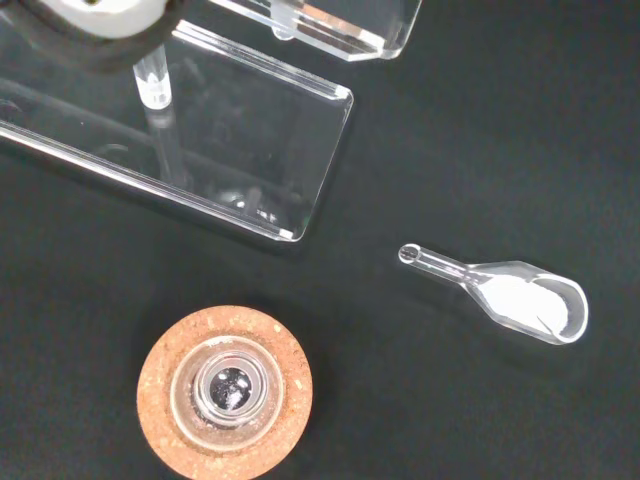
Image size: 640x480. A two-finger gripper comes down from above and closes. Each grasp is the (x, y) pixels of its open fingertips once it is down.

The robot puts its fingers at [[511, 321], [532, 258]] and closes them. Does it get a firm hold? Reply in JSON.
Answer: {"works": true}

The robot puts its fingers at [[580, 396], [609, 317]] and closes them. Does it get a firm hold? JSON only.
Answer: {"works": false, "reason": "misses"}

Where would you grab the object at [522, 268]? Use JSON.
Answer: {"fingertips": [[514, 331], [548, 256]]}

